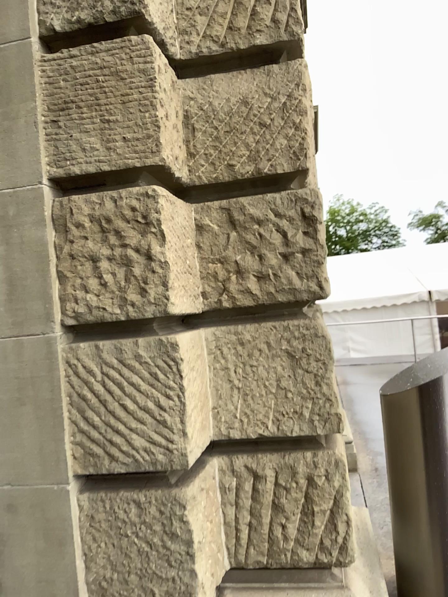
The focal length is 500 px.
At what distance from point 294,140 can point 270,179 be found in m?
0.18

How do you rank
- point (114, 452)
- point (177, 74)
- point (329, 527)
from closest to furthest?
1. point (114, 452)
2. point (329, 527)
3. point (177, 74)

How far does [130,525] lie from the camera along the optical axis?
65.9 inches

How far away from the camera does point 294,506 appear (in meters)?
1.91

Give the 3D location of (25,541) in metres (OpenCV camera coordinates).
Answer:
(-0.68, 0.84, 1.71)

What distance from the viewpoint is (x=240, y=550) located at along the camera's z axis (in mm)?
1957

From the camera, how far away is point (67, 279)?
1.71 metres

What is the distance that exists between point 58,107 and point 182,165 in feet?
1.54

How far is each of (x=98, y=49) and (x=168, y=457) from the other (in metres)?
1.40

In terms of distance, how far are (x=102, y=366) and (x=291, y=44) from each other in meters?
1.41

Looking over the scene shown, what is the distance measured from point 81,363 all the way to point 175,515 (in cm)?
59

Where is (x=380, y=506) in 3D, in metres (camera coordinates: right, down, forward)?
(1.12, 1.51, 3.59)

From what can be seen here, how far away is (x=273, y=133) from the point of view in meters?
1.93

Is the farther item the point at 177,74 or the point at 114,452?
the point at 177,74

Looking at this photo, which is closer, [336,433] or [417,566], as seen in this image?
[336,433]

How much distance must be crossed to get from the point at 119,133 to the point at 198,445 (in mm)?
1137

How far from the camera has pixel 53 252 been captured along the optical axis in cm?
171

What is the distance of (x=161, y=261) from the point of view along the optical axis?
1655mm

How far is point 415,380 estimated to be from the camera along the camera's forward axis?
2.13 meters

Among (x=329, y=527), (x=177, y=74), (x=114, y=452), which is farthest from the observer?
(x=177, y=74)

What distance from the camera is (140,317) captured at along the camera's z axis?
1.68 m

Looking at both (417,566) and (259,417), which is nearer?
(259,417)

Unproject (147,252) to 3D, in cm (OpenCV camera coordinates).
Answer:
(-26, -15, 167)
